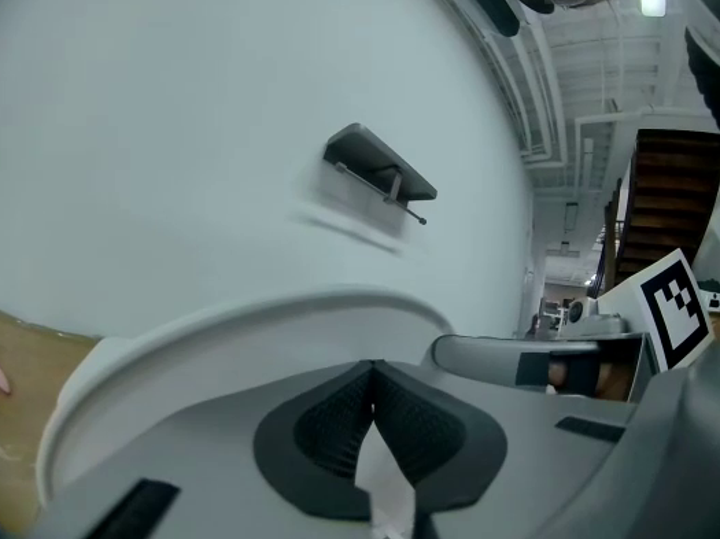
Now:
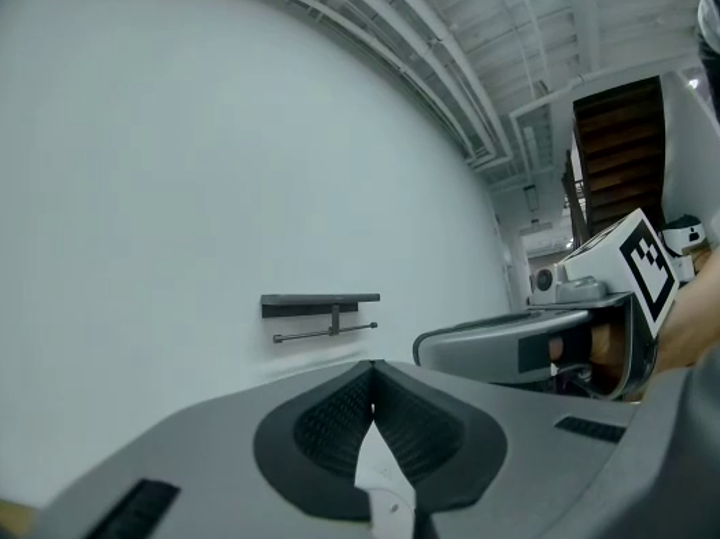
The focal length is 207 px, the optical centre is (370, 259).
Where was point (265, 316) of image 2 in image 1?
[326, 158]
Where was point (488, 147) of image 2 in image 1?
[546, 146]
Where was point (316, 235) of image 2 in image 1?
[389, 123]
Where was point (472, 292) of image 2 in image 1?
[497, 270]
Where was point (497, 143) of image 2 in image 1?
[555, 145]
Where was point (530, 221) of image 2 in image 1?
[560, 242]
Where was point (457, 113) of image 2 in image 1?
[525, 103]
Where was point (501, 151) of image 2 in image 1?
[557, 155]
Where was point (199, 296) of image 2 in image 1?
[273, 111]
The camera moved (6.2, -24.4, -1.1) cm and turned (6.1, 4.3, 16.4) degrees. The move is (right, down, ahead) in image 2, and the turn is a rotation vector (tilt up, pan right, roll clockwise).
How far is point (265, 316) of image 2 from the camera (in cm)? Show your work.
Match in image 1: (326, 158)
Lens distortion: too large to triangulate
Depth by eye ~ 41.2 cm
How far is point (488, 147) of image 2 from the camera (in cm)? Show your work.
Match in image 1: (546, 146)
Lens distortion: too large to triangulate
Depth by eye ~ 195.4 cm
